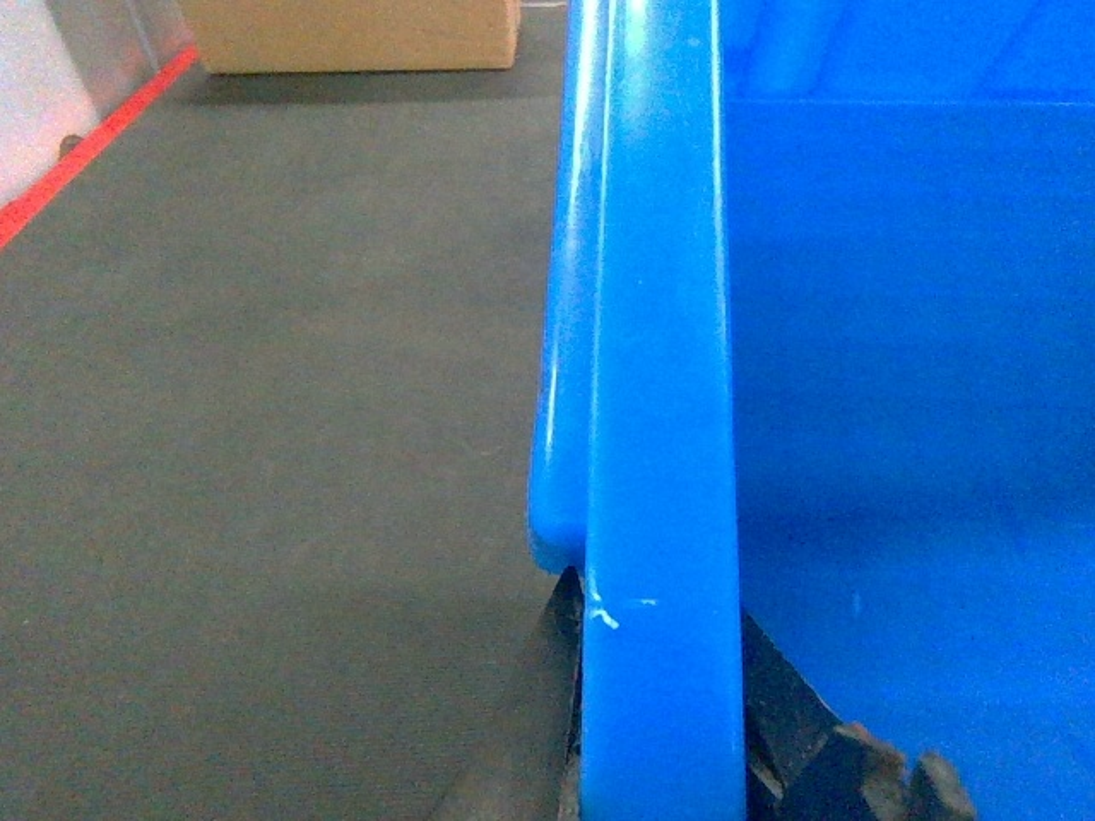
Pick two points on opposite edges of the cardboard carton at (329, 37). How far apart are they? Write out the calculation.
Physical size ≈ 44.7 cm
Edges: (194, 37), (517, 37)
Apparent size = 517 − 194 = 323 px
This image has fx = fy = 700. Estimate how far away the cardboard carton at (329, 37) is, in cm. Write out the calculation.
Depth = focal length × physical size / apparent size = 700 × 44.7 / 323 = 96.9 cm
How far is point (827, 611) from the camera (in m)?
0.217
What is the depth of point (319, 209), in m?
0.720
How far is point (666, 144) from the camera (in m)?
0.081
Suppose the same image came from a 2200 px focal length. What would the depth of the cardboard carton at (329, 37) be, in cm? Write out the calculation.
Depth = focal length × physical size / apparent size = 2200 × 44.7 / 323 = 304.5 cm
